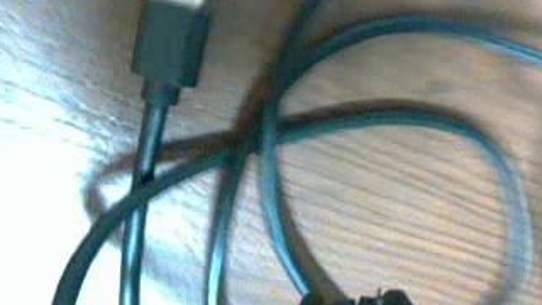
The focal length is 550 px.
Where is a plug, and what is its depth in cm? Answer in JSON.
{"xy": [176, 21], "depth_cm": 11.5}
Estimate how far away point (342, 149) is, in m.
0.14
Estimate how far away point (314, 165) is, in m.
0.14
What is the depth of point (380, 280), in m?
0.16
